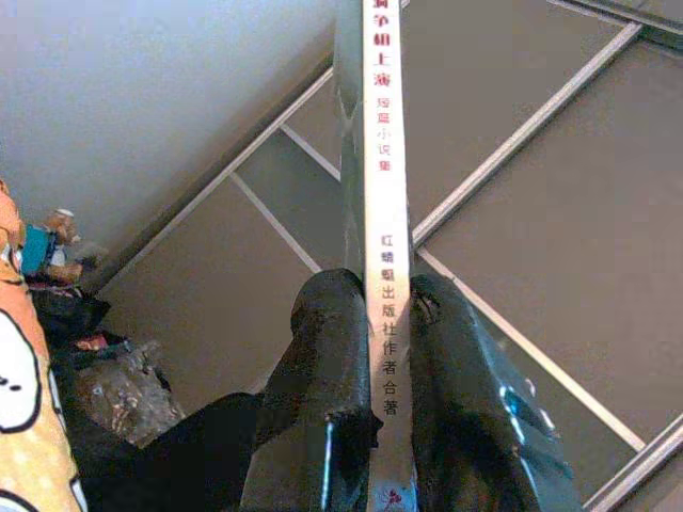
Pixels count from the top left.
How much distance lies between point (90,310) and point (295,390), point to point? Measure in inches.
46.0 inches.
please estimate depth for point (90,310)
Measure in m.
1.054 metres.
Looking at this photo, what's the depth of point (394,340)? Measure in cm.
8.3 centimetres.
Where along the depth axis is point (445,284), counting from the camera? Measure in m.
0.086 metres.
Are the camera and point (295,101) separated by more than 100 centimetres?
Yep.
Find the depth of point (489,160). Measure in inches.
41.9 inches.
